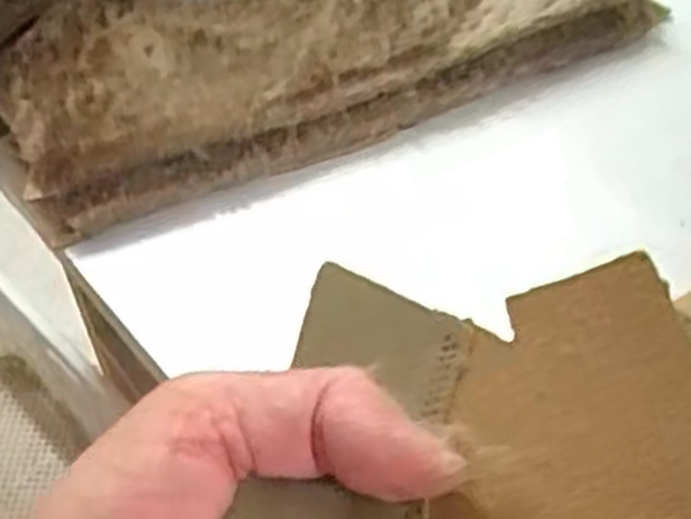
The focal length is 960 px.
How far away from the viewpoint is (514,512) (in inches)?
7.08

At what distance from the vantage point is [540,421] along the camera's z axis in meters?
0.189

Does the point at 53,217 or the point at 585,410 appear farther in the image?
the point at 53,217

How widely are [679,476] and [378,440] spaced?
5.3cm

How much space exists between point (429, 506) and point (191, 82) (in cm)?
34.0

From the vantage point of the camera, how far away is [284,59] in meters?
0.491

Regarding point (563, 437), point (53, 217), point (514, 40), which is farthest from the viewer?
point (514, 40)

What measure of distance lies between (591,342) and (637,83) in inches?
14.68

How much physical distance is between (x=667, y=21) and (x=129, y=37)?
0.297 metres

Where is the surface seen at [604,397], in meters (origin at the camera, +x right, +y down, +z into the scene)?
(0.050, 0.026, 0.186)

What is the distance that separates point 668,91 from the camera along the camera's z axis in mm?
532

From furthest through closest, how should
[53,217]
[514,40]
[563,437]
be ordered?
[514,40], [53,217], [563,437]

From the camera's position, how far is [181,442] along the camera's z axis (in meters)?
0.182

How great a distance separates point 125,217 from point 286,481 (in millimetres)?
288

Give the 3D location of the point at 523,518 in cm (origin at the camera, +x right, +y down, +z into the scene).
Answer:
(3.3, 4.8, 17.9)

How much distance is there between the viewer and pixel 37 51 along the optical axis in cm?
47.7

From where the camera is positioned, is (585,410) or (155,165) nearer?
(585,410)

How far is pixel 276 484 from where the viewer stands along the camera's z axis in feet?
0.622

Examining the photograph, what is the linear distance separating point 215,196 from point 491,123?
15.1 cm

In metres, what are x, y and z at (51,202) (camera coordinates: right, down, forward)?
(-0.139, -0.027, 0.449)

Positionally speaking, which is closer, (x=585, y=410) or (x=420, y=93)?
(x=585, y=410)

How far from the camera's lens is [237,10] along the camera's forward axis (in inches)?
20.45

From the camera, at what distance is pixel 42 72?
47.4 centimetres
